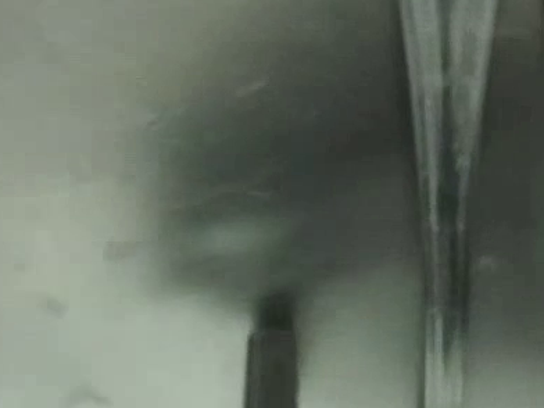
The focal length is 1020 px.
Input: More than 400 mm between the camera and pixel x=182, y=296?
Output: no
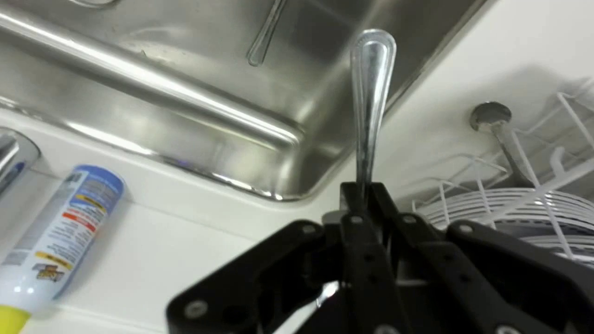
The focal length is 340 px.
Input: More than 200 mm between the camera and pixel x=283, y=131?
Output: yes
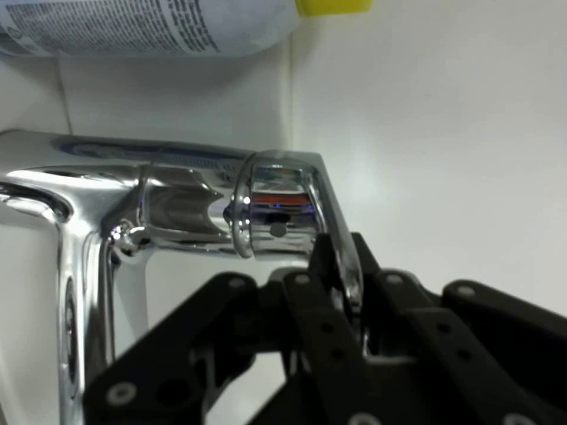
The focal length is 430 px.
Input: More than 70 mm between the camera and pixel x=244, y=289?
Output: yes
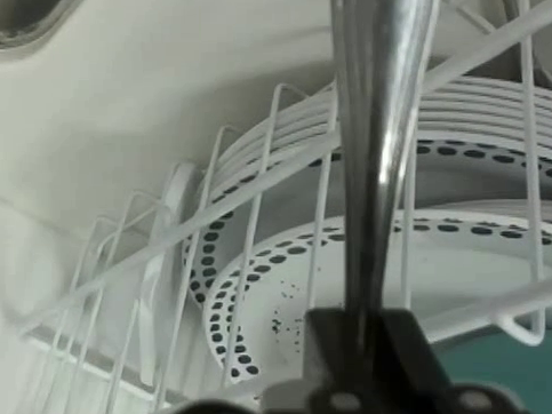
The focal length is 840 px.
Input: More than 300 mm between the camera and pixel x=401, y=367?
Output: no
